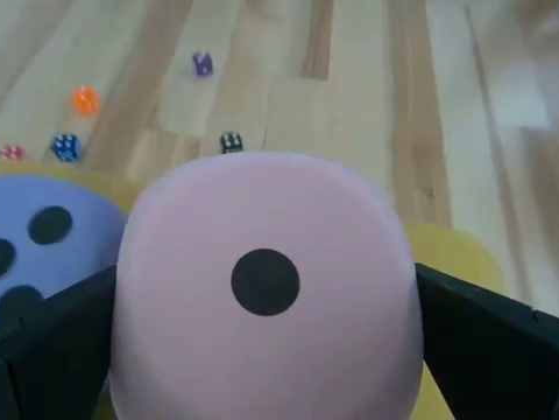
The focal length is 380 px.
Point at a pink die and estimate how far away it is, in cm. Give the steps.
Position in the image: (264, 280)
Edge pixels: (117, 286), (416, 286)
Span in the image = 416 − 117 = 299 px
True span ≈ 7.4 cm
Distance from the camera = focal length × true span ÷ span in the image = 380 × 7.4 ÷ 299 = 9.4 cm
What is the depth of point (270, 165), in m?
0.100
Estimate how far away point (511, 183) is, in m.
0.267
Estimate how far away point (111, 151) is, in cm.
26.6
